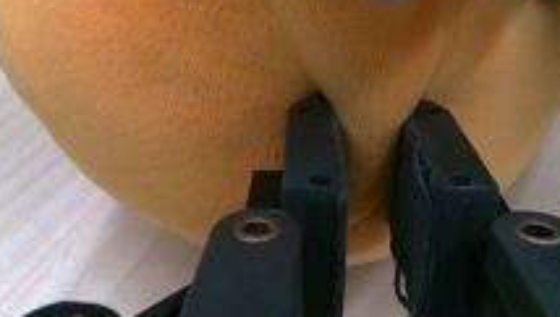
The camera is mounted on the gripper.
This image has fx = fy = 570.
**From this vantage point, how far off is point (529, 11), in cm?**
10.2 centimetres

**Tell me: point (529, 37) or point (92, 176), which is nearer the camera?**
Point (529, 37)

**How far back from point (291, 197) is point (346, 134) along the optical axis, in cm?**
2.1 centimetres

**If I'm looking through this camera, how far away is the orange plush toy at (286, 48), in cm?**
9.4 centimetres

**I'm wondering how far point (291, 197) is from the orange plush toy at (286, 48). Use cm.**
3.0 centimetres

